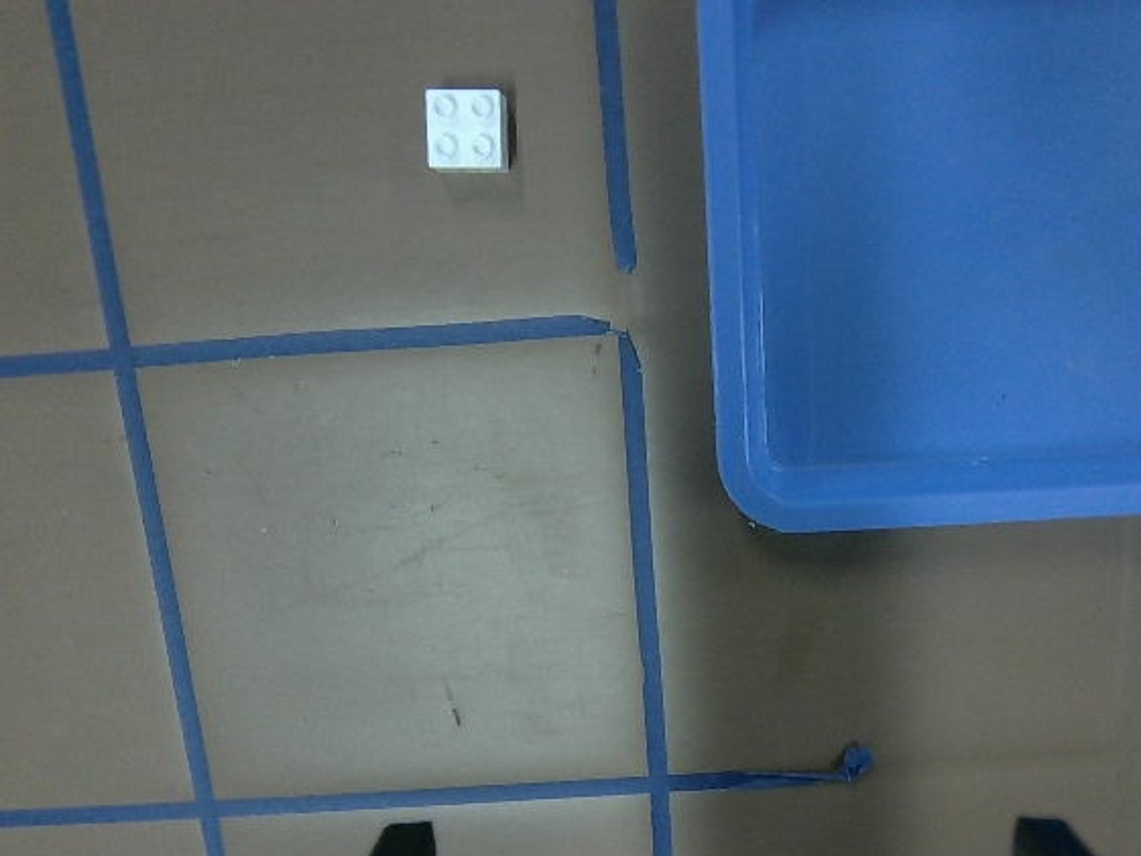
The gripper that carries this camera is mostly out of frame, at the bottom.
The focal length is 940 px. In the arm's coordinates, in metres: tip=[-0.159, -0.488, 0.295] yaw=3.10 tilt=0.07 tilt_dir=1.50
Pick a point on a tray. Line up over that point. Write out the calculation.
Tray: pixel (995, 263)
Where the gripper would land: (686, 492)
Offset right in the image ≈ 0.143 m
Offset up in the image ≈ 0.106 m
Image right, in the arm's axes = (cos(yaw), sin(yaw)) = (cos(3.10), sin(3.10)) = (-0.999, 0.042)
Image up, in the arm's axes = (-sin(yaw), cos(yaw)) = (-0.042, -0.999)
Move = offset right × image right + offset up × image up = 0.143 × (-0.999, 0.042) + 0.106 × (-0.042, -0.999) = (-0.147, -0.100) m
Goal = tip + move = (-0.159, -0.488) + (-0.147, -0.100) = (-0.306, -0.588) m
Distance to move = √((-0.147)² + (-0.100)²) = 0.178 m
Lined up already (within 0.02 m)? 0.178 ≥ 0.02, so no
